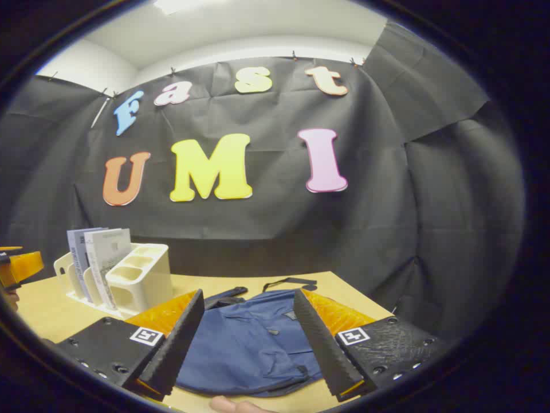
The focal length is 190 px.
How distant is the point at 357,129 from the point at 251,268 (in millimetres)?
813

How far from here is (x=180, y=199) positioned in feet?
2.276

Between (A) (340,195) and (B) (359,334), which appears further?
(A) (340,195)

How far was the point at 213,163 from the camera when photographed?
2.335 feet

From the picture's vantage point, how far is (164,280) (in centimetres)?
40.1

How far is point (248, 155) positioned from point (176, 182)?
32.2cm

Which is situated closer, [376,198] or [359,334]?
[359,334]

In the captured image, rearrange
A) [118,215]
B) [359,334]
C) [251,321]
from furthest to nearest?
[118,215] → [251,321] → [359,334]

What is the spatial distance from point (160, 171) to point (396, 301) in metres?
1.361

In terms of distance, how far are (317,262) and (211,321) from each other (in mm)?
513

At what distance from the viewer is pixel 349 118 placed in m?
0.720

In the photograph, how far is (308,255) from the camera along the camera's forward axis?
71.9cm

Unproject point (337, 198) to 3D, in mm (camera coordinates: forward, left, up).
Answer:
(710, -246, 41)

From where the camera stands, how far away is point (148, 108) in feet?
2.264

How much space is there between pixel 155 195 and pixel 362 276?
38.82 inches

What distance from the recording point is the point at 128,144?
0.665 meters

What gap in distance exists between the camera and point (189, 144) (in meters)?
0.715

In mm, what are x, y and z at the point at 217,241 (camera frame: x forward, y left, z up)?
(688, 219, -151)

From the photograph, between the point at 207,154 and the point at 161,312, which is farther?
the point at 207,154

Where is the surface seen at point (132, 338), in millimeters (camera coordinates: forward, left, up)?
(41, 57, -62)

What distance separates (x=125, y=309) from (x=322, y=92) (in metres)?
1.182

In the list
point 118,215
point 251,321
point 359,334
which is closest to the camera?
point 359,334

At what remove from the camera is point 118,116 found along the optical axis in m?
0.640
